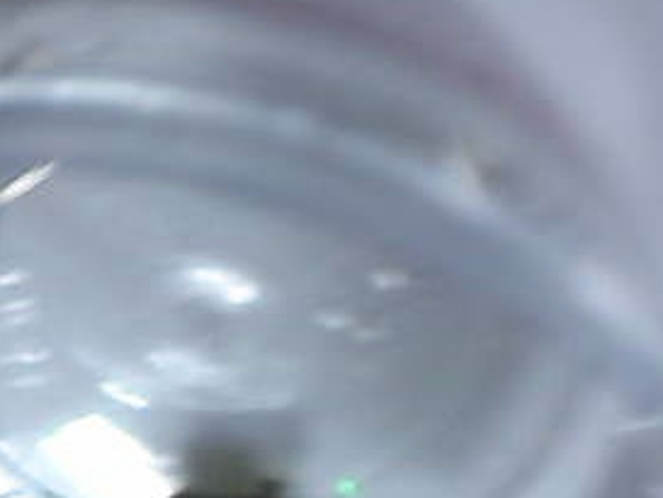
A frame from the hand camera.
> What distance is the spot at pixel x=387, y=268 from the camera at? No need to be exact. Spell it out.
one hundred thirty-four millimetres
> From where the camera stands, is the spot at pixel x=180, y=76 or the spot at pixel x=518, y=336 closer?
the spot at pixel x=180, y=76
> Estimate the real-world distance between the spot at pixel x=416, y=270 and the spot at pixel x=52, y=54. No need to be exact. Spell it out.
fifty millimetres
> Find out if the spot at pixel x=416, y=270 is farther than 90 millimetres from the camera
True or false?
true
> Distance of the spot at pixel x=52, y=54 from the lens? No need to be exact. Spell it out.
one hundred eighteen millimetres
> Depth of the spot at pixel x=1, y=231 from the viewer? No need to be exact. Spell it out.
one hundred thirty-two millimetres
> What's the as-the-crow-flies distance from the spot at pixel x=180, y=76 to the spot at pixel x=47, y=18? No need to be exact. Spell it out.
sixteen millimetres
